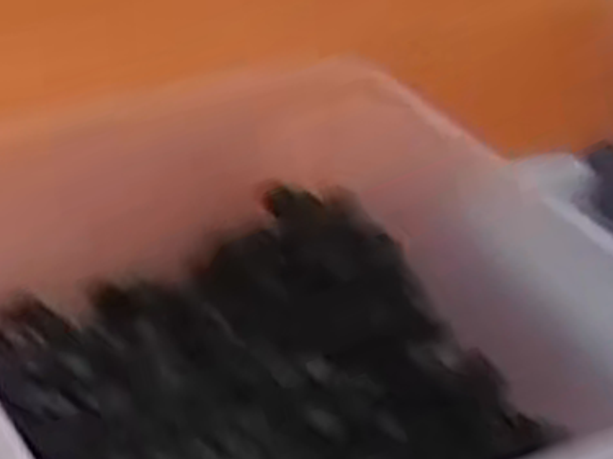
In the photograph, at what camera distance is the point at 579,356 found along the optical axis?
65.5cm

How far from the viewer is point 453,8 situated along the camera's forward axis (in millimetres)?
747

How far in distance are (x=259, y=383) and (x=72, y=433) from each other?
0.353ft

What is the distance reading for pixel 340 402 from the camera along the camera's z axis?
0.676m

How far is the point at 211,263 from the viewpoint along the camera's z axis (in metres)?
0.719

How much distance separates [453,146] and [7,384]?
0.855 feet

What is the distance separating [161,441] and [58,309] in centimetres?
9.1

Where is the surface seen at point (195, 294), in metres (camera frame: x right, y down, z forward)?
(-0.060, 0.036, 0.714)

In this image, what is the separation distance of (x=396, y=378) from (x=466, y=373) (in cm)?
3.4

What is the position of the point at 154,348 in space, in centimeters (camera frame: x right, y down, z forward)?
(-8.1, 6.4, 70.0)

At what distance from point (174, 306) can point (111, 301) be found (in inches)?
1.35

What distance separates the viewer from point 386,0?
731 mm

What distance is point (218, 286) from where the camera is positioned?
714 millimetres

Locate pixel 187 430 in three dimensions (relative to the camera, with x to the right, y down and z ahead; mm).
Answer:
(-60, 103, 664)

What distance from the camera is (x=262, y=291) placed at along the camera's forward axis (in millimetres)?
711

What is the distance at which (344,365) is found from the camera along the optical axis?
68.8 centimetres

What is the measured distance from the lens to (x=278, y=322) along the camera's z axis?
706mm

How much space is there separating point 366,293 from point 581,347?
111 mm
